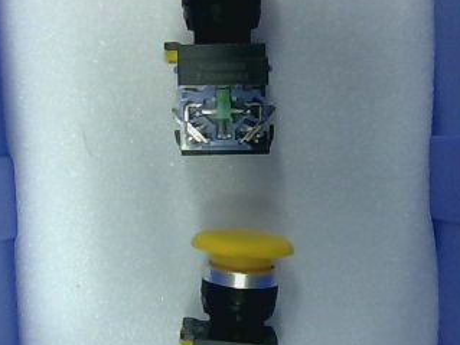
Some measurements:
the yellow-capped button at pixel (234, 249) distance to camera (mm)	246
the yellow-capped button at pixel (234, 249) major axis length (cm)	3
